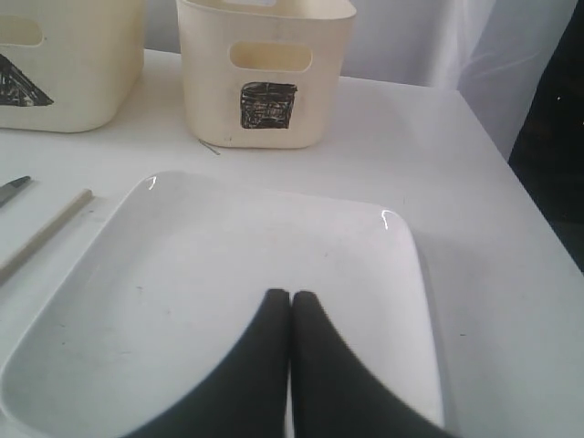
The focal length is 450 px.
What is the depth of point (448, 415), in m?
0.266
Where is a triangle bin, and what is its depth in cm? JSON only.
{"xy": [64, 64], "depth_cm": 42.6}
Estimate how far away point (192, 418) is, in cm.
6.2
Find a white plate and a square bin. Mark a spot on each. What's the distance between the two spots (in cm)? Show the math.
White plate: pixel (229, 302), depth ≈ 31.7 cm
Square bin: pixel (265, 74), depth ≈ 43.5 cm
Difference across the image ≈ 19.5 cm
Depth difference = 43.5 - 31.7 = 11.8 cm
Distance = √(difference across the image² + depth difference²) = √(19.5² + 11.8²) = 22.8 cm
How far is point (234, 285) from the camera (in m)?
0.331
